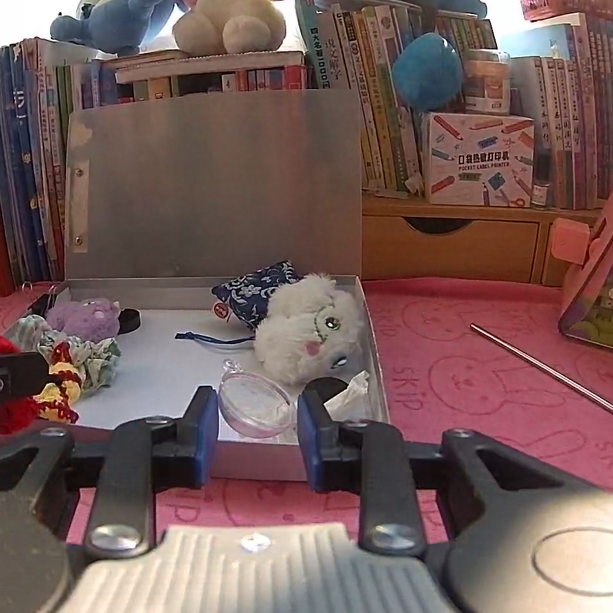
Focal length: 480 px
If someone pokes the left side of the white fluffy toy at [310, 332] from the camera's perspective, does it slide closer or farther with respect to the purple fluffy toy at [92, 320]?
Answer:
farther
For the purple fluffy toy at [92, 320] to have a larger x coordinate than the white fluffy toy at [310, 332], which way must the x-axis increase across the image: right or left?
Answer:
left
